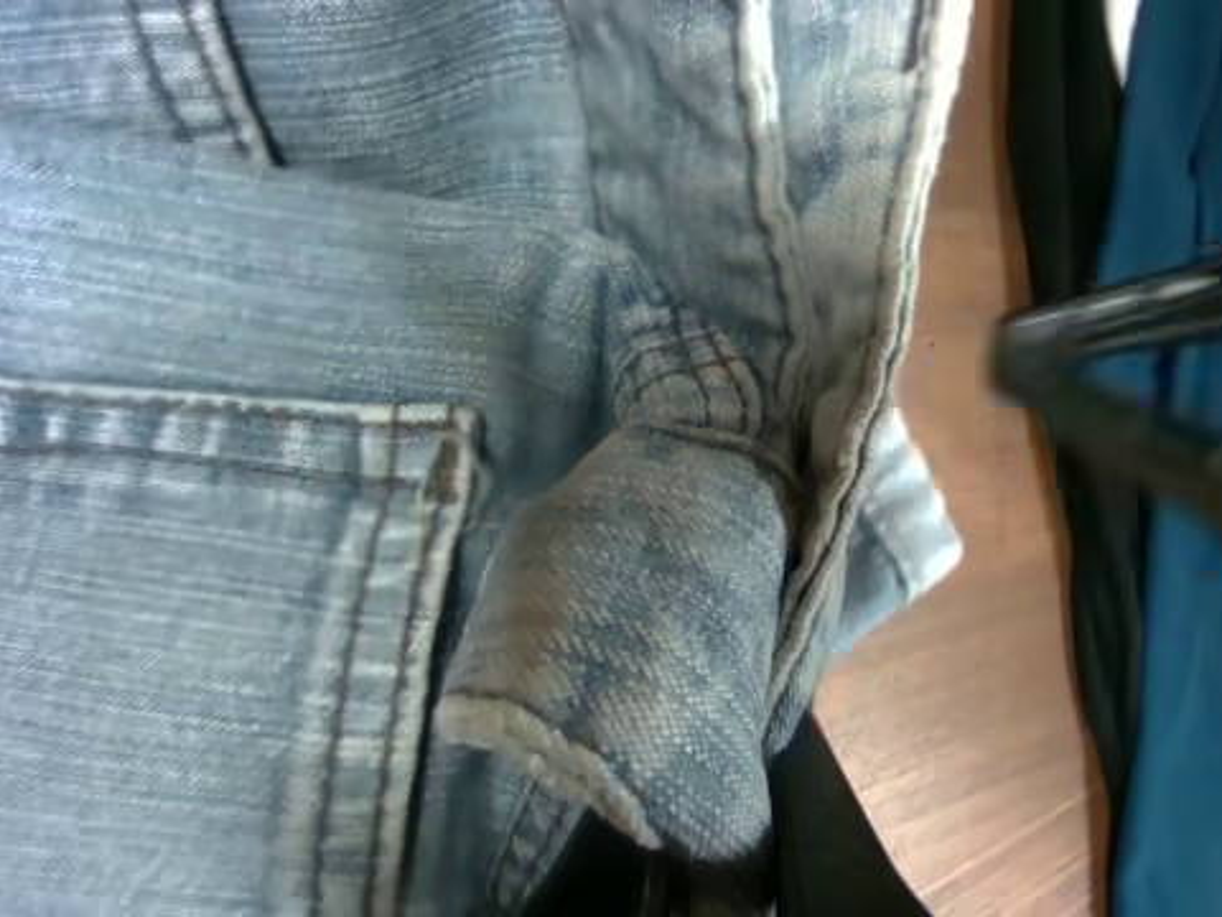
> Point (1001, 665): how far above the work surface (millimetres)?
0 millimeters
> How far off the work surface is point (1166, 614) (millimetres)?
16 millimeters
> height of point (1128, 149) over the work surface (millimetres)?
28 millimeters
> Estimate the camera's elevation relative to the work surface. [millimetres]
223 millimeters
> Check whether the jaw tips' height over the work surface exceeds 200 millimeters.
No
